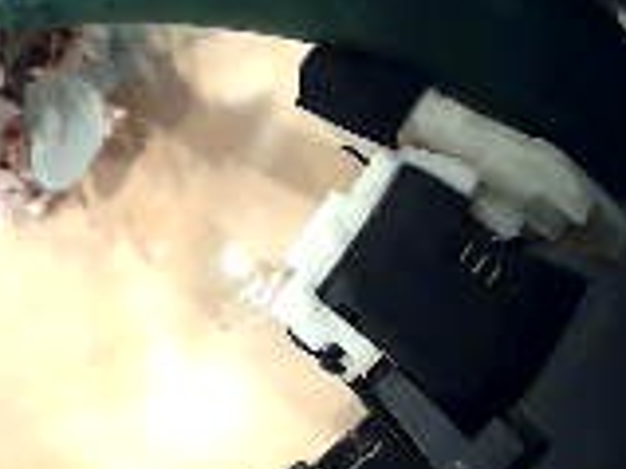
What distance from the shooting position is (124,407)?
0.501ft

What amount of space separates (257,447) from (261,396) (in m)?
0.03

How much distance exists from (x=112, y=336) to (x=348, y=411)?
163 mm

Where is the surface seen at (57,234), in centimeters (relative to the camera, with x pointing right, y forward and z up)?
(-19.8, 17.8, 0.9)

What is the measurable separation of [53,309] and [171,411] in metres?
0.13

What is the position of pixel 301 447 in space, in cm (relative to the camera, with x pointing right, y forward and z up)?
(0.2, 15.0, -12.2)

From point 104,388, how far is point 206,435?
0.09 m

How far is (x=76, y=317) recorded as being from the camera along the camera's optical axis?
0.17 m

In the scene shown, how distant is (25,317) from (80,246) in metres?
0.09

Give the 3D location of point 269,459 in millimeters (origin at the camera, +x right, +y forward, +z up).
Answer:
(-17, 148, -134)

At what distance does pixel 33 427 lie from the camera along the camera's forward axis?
145mm

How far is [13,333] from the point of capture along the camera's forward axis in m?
0.16

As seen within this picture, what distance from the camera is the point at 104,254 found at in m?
0.17

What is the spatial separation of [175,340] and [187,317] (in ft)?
0.06

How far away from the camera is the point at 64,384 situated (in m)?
0.15

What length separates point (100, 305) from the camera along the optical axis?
6.56 inches

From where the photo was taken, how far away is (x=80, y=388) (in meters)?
0.15

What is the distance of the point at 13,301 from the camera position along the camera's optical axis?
6.63 inches

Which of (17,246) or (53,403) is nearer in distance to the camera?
(53,403)
